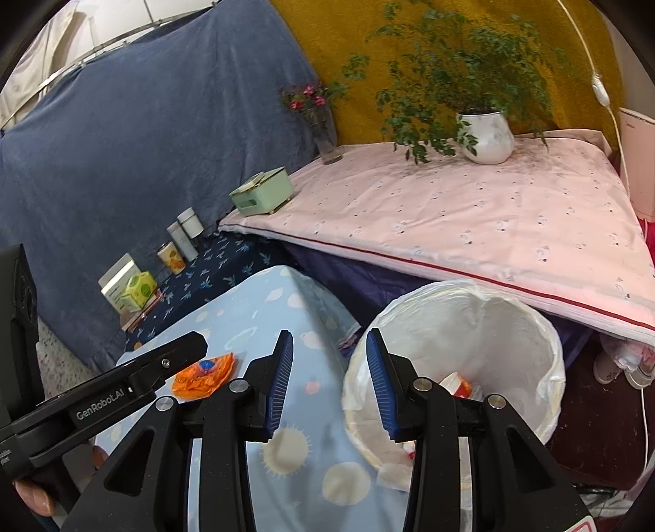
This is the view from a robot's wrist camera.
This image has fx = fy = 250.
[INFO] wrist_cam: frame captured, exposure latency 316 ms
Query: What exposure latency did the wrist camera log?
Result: 316 ms
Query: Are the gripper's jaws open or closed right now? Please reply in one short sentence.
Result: The gripper is open.
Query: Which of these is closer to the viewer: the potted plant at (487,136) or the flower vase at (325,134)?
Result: the potted plant
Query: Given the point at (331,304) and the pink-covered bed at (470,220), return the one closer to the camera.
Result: the pink-covered bed at (470,220)
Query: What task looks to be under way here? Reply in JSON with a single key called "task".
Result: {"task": "putting litter in the bin"}
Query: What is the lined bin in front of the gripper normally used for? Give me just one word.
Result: Trash
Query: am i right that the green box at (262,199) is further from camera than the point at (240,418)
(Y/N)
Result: Y
